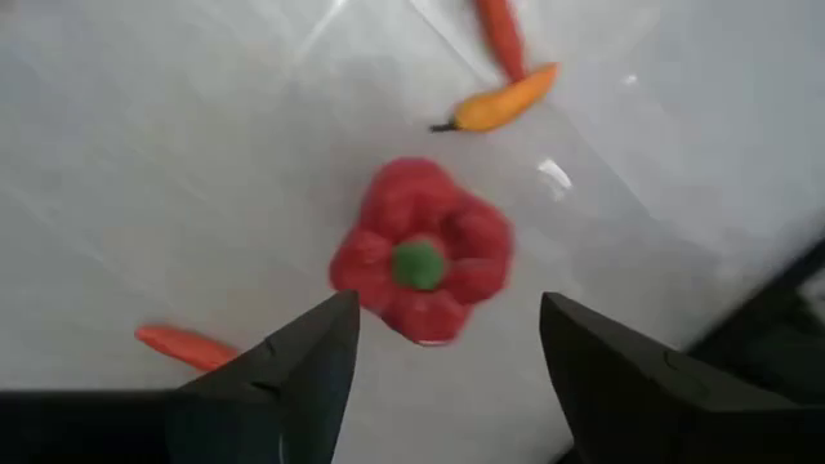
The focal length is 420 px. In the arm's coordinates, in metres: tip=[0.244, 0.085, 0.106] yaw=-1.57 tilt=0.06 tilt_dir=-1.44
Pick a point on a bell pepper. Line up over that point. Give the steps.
Bell pepper: pixel (422, 251)
Spot straight below the gripper: (435, 241)
Gap right in the image ≈ -0.005 m
Gap up in the image ≈ -0.004 m
Image right, in the arm's axes = (cos(yaw), sin(yaw)) = (cos(-1.57), sin(-1.57)) = (0.001, -1.000)
Image up, in the arm's axes = (-sin(yaw), cos(yaw)) = (1.000, 0.001)
Move = gap right × image right + gap up × image up = -0.005 × (0.001, -1.000) + (-0.004) × (1.000, 0.001) = (-0.004, 0.005) m
Target = tip + move = (0.244, 0.085) + (-0.004, 0.005) = (0.240, 0.090) m
Length of the move = √((-0.004)² + 0.005²) = 0.006 m
Lined up before the move (within 0.02 m)? 0.006 < 0.02, so yes
